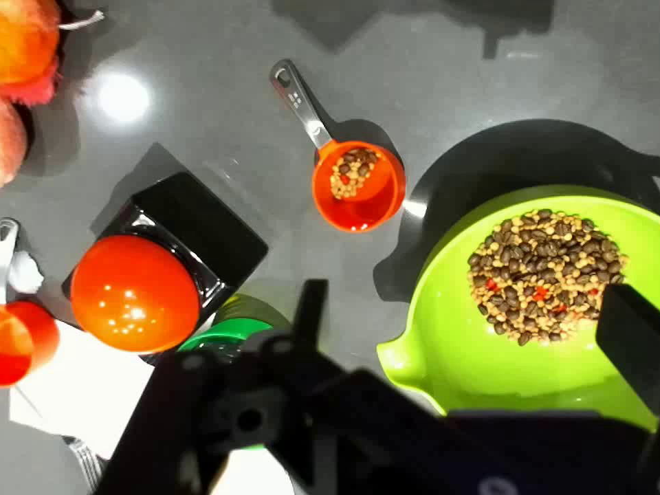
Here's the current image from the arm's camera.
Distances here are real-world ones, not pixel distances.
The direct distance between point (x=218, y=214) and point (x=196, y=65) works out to four inches.
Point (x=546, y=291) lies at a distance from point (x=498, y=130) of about five inches.
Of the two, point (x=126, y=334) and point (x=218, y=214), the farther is point (x=218, y=214).
